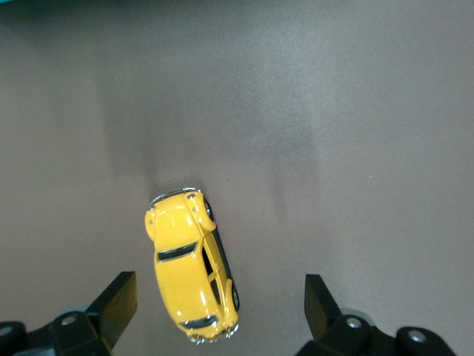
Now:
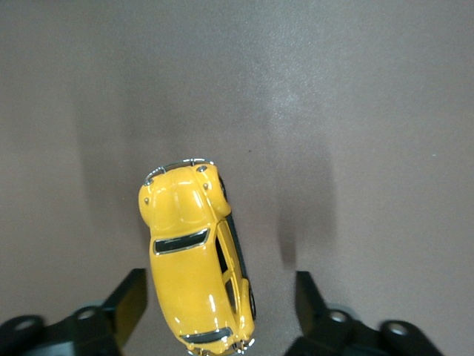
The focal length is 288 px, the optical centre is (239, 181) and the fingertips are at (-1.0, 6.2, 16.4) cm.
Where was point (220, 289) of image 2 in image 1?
[206, 287]
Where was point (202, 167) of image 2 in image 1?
[191, 195]
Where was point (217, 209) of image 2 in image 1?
[203, 226]
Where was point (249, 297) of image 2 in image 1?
[232, 292]
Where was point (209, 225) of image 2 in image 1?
[198, 238]
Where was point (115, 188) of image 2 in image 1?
[127, 211]
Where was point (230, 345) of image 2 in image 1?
[220, 331]
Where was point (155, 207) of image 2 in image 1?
[157, 226]
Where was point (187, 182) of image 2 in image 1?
[180, 207]
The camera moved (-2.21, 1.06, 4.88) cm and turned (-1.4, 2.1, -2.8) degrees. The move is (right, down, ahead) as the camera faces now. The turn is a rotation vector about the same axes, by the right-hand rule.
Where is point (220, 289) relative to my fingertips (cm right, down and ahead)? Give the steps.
Match in image 1: (206, 287)
Lens distortion: small
Without the rotation = (206, 287) rotated by (1.4, -2.1, 2.8) degrees = (191, 278)
Shift in x = 191 - 220 = -29 px
Pixels from centre = 191 - 239 = -48 px
Depth = (focal length * move right - pixels from centre * move ahead) / shift = (288 * (-2.21) - (-48) * 4.88) / (-29) = (-636.48 - (-234.24)) / (-29) = -402.24 / (-29) = 13.9 cm
Right of the camera = (x - centre x) * depth / focal length = (220 - 239) * 13.9 / 288 = -0.9 cm
Down from the camera = (y - centre y) * depth / focal length = (289 - 181) * 13.9 / 288 = 5.2 cm
Offset = (right, down, depth) - fingertips = (-0.9, 5.2, 13.9) - (-1.0, 6.2, 16.4) = (0.1, -1.0, -2.5) cm
Between the fingers? maybe
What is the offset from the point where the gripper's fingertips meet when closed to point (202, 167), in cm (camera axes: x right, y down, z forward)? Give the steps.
Match in image 1: (191, 195)
Lens distortion: small
Without the rotation = (191, 195) rotated by (1.4, -2.1, 2.8) degrees = (180, 185)
Shift in x = 180 - 202 = -22 px
Pixels from centre = 180 - 239 = -59 px
Depth = (focal length * move right - pixels from centre * move ahead) / shift = (288 * (-2.21) - (-59) * 4.88) / (-22) = (-636.48 - (-287.92)) / (-22) = -348.56 / (-22) = 15.8 cm
Right of the camera = (x - centre x) * depth / focal length = (202 - 239) * 15.8 / 288 = -2.0 cm
Down from the camera = (y - centre y) * depth / focal length = (167 - 181) * 15.8 / 288 = -0.8 cm
Offset = (right, down, depth) - fingertips = (-2.0, -0.8, 15.8) - (-1.0, 6.2, 16.4) = (-1.0, -7.0, -0.6) cm
Between the fingers? no
